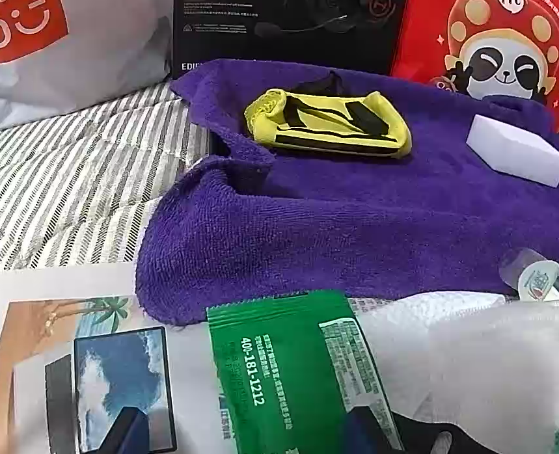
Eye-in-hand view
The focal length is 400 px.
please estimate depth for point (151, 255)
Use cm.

approx. 14.5 centimeters

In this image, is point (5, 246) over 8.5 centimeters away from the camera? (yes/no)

yes

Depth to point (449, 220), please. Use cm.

approx. 15.9 centimeters

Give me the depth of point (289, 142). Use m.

approx. 0.234 meters

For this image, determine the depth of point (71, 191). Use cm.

approx. 20.7 centimeters

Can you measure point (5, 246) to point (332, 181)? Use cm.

approx. 18.2 centimeters

